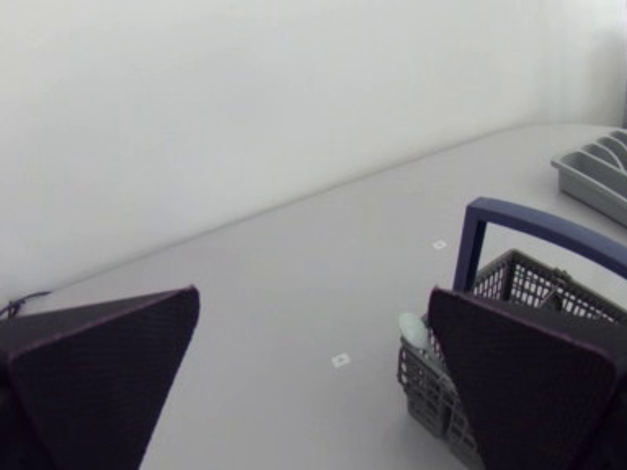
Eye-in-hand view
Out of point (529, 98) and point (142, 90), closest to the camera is point (142, 90).
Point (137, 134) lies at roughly 560 millimetres from the camera.
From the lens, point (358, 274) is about 507 millimetres away.
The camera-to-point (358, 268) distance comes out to 520 millimetres.
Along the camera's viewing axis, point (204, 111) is 584 millimetres out.
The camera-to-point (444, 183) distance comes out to 660 millimetres.
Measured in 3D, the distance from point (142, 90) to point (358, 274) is 449 millimetres.
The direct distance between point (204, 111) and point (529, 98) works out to 812 millimetres.
